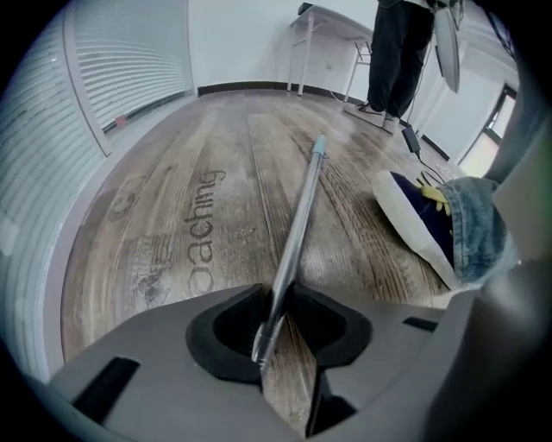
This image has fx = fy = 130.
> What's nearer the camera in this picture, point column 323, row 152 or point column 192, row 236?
point column 192, row 236
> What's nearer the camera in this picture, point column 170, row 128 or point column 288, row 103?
point column 170, row 128
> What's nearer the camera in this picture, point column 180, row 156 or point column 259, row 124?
point column 180, row 156
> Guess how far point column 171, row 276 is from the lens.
101mm
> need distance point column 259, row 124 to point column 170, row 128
341mm
